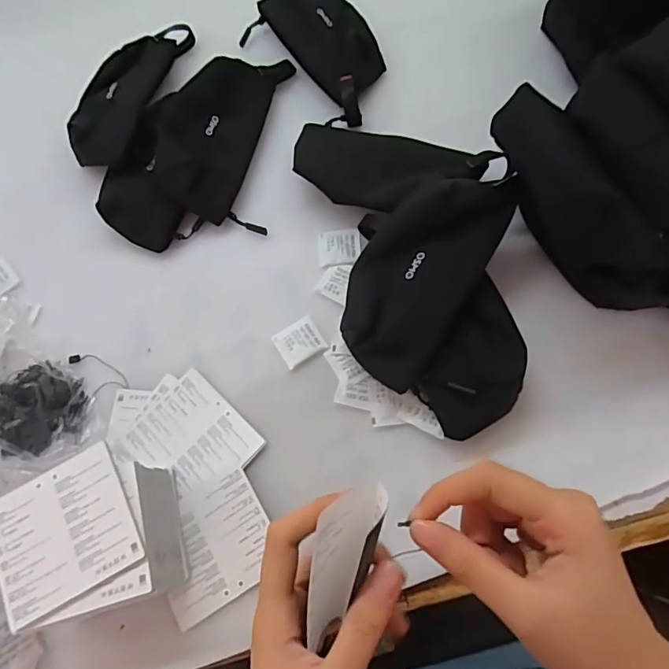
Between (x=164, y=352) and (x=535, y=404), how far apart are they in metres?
0.34

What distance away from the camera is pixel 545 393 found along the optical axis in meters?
0.42

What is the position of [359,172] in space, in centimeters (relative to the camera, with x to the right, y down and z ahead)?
(2.5, -16.5, 49.7)

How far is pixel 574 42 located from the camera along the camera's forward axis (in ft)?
1.80

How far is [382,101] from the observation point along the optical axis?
1.814 ft

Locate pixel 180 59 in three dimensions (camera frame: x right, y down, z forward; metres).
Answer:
(-0.192, -0.343, 0.608)

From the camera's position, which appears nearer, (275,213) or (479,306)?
(479,306)

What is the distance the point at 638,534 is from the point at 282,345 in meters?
0.33

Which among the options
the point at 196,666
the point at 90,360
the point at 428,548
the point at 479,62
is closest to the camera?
the point at 428,548

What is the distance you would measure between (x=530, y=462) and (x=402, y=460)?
0.344 feet

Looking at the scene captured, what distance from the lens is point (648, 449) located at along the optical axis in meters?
0.39

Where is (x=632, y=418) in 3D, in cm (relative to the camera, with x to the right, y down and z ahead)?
(24.7, 7.0, 40.5)

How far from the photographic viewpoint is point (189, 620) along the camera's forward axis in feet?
1.25

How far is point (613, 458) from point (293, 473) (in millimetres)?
261

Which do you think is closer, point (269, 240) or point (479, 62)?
point (269, 240)

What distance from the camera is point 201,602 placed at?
1.265 ft

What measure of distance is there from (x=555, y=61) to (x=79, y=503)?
0.64m

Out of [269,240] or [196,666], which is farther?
[269,240]

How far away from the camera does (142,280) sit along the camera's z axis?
498 mm

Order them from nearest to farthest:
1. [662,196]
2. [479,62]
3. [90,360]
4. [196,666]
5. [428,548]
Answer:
1. [428,548]
2. [662,196]
3. [196,666]
4. [90,360]
5. [479,62]

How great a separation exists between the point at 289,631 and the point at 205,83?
0.52 meters

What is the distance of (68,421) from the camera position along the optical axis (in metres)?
0.44

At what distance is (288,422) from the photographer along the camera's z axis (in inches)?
16.83
